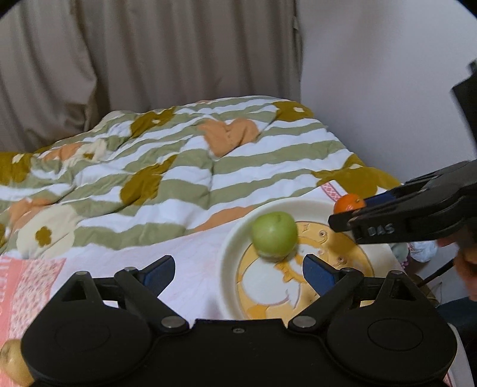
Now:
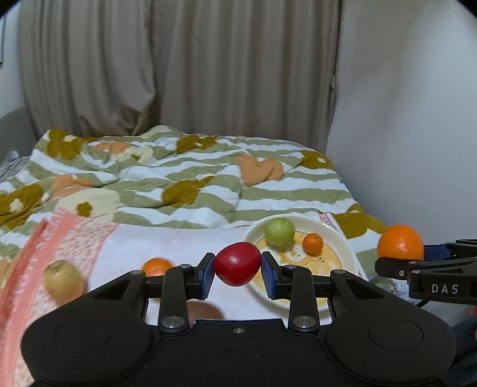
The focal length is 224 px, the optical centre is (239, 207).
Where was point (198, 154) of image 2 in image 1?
[157, 133]
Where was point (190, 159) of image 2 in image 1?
[147, 141]
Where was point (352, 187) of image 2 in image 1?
[339, 134]
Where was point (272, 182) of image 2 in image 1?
[248, 145]
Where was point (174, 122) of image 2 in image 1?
[126, 104]
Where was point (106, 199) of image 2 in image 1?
[62, 218]
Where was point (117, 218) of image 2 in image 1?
[77, 238]
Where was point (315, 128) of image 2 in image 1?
[285, 76]
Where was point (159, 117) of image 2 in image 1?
[108, 103]
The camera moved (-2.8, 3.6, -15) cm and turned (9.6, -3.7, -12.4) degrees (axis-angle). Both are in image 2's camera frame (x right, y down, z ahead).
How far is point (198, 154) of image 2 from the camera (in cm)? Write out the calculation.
In image 1: (157, 133)
Lens distortion: too large to triangulate
Estimated depth ≈ 106.0 cm
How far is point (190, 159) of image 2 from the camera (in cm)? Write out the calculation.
In image 1: (147, 141)
Lens distortion: too large to triangulate
Estimated depth ≈ 100.7 cm
